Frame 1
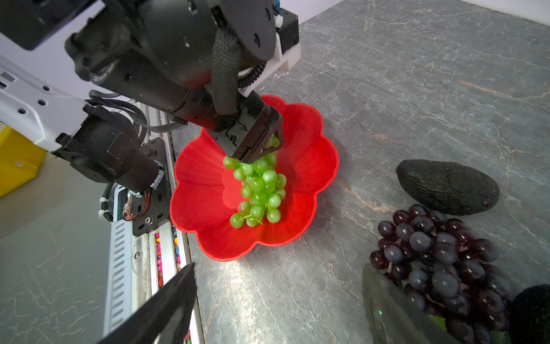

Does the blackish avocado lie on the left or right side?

right

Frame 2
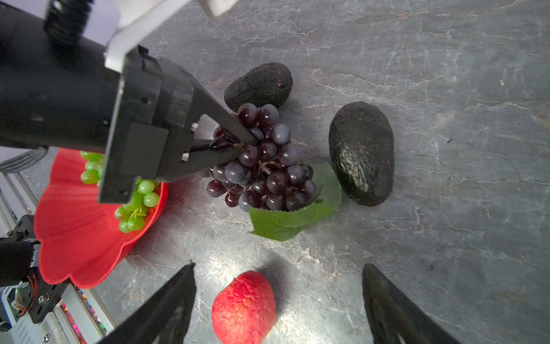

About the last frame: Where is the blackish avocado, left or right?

right

